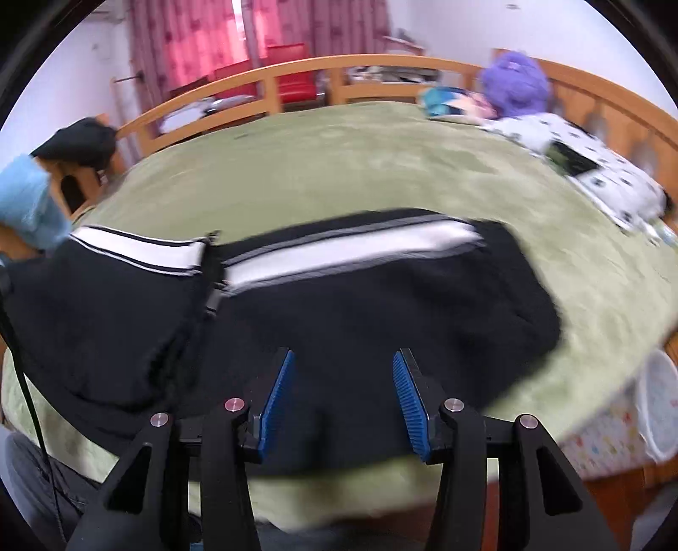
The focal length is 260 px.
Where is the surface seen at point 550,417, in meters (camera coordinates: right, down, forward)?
(0.185, 0.116, 0.155)

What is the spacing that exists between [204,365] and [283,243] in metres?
0.152

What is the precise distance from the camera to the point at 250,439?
0.062 m

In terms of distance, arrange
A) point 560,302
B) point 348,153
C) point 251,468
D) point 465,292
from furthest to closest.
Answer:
1. point 348,153
2. point 560,302
3. point 465,292
4. point 251,468

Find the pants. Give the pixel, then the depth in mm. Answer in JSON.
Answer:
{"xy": [382, 304], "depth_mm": 221}

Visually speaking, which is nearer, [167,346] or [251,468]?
[251,468]

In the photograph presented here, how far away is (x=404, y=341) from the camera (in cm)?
19.8

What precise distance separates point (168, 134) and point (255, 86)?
122.7 centimetres

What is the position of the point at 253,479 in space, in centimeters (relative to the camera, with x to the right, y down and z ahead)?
(-7.1, 15.2, 15.7)

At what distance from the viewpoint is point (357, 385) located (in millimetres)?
181

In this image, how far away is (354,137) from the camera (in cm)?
62.3

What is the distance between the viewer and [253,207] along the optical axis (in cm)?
41.4

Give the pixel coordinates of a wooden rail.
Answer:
[297,73]

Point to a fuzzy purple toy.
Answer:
[515,84]

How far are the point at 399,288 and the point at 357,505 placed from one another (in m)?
0.185

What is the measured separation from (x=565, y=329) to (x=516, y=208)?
0.785 feet

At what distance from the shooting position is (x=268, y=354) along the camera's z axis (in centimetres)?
20.5

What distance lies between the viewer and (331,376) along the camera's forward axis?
18.8 centimetres

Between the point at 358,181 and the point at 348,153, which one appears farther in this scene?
the point at 348,153

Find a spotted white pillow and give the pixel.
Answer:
[610,182]

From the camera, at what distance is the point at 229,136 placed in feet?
2.651
